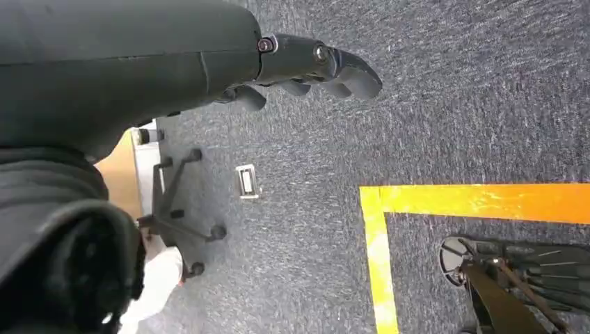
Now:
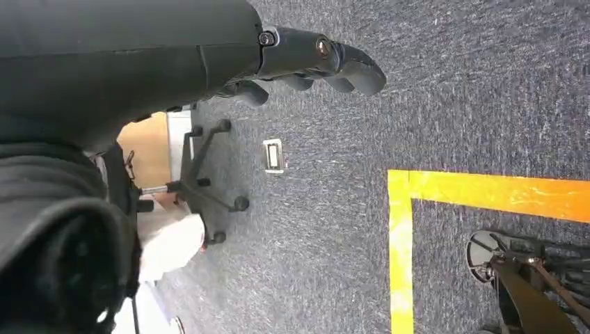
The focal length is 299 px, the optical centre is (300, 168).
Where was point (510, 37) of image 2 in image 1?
[454, 60]
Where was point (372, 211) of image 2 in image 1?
[349, 228]
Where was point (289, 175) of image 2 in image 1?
[264, 199]
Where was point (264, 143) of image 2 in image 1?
[237, 169]
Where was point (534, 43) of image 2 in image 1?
[474, 65]
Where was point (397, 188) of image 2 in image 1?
[370, 204]
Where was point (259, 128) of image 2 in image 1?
[230, 155]
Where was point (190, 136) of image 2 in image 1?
[160, 168]
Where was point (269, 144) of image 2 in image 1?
[242, 170]
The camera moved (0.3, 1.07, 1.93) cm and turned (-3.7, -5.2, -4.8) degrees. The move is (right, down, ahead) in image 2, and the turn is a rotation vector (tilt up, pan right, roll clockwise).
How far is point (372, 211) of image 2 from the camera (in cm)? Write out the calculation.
Same point in image 1: (349, 228)
Lens distortion: small
With the camera's turn undone = (349, 228) rotated by (3.7, 5.2, 4.8) degrees = (372, 214)
Disparity in y = 214 − 211 = 3 px, too small to triangulate
Depth ≈ 75.3 cm
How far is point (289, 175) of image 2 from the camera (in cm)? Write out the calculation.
Same point in image 1: (264, 199)
Lens distortion: small
With the camera's turn undone = (264, 199) rotated by (3.7, 5.2, 4.8) degrees = (290, 177)
Disparity in y = 177 − 175 = 2 px, too small to triangulate
Depth ≈ 96.7 cm
